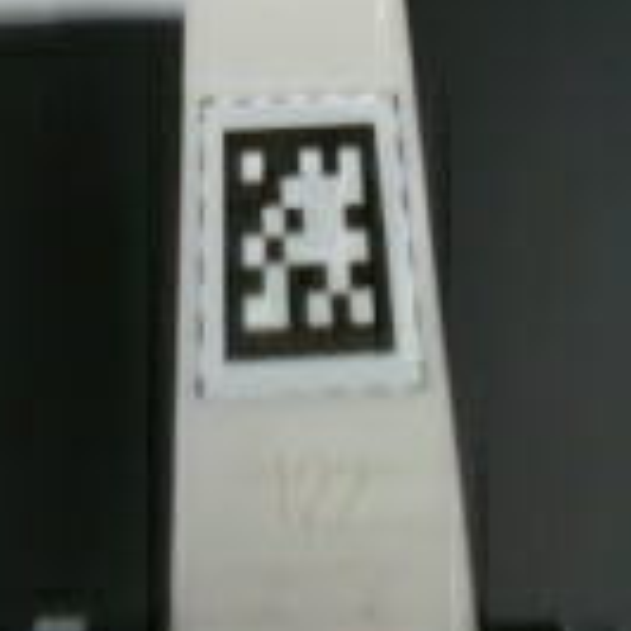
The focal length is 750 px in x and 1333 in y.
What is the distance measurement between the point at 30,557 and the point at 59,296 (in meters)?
0.038

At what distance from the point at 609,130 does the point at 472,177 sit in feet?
0.143

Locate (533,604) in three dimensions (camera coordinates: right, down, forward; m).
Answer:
(0.058, 0.043, 0.206)

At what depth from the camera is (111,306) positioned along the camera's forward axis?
0.198 meters

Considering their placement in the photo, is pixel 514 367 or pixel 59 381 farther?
pixel 514 367

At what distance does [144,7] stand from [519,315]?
0.384 feet

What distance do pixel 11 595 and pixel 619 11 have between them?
0.197m

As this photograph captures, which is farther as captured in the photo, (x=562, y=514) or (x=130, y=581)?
(x=562, y=514)

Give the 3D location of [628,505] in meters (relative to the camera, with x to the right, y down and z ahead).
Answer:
(0.086, 0.029, 0.214)

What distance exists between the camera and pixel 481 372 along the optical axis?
0.695 feet

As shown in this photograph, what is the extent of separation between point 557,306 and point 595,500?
32 mm

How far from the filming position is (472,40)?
0.224 metres

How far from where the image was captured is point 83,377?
0.637ft

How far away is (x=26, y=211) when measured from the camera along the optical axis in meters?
0.197

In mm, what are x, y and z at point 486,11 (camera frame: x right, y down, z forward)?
(51, -51, 226)

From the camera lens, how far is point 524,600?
0.676ft

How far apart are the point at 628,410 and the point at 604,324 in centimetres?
1.5

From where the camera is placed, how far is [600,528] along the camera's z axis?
0.212 m

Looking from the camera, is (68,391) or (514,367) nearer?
(68,391)

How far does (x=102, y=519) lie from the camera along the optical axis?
7.52 inches

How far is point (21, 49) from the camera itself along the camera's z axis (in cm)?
20.2
